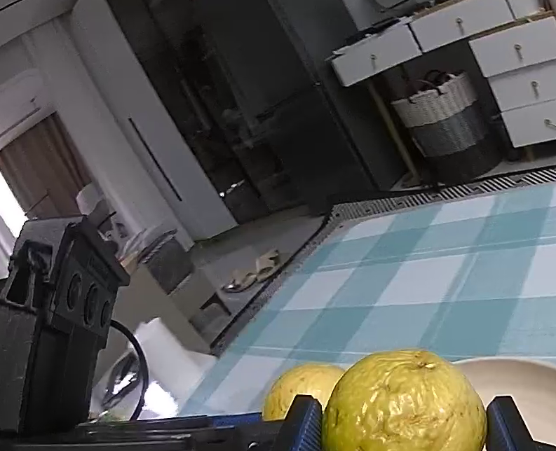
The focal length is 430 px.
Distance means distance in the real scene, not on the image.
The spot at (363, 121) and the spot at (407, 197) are 0.4 m apart.
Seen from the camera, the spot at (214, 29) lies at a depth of 2.1 m.
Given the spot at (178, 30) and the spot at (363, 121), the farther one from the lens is the spot at (178, 30).
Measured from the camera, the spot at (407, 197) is 1.9 m away.
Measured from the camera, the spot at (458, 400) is 0.1 m away.
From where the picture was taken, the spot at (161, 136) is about 3.1 m away.
